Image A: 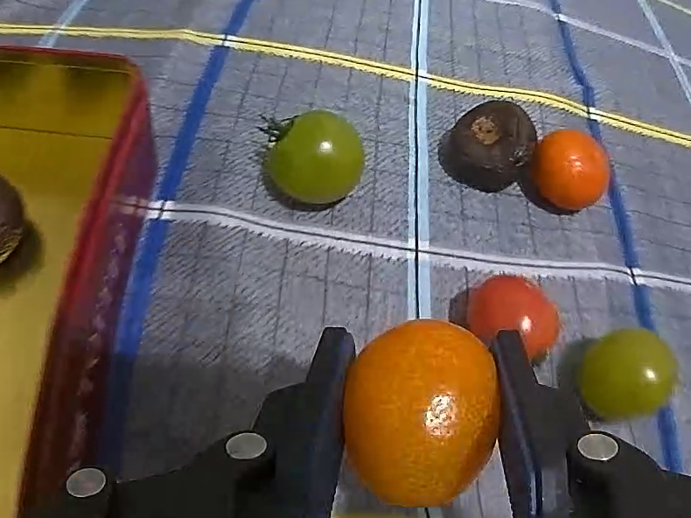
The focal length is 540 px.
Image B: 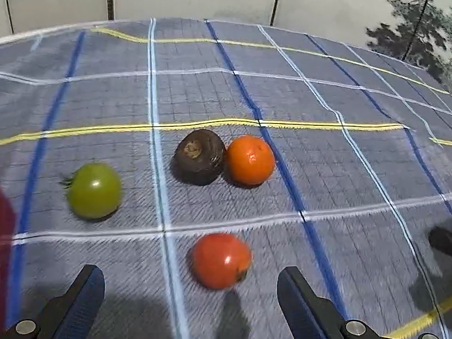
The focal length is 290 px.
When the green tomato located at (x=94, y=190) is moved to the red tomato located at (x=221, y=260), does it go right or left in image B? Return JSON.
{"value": "right"}
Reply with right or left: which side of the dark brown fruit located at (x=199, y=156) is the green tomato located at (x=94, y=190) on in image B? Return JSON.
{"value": "left"}
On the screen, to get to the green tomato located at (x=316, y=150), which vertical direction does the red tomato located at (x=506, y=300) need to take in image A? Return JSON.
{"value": "up"}
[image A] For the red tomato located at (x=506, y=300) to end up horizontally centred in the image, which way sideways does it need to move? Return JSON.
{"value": "left"}
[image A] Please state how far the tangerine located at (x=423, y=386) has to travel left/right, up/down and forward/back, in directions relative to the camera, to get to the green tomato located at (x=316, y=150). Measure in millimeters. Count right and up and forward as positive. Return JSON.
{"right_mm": -38, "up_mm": 51, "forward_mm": 103}
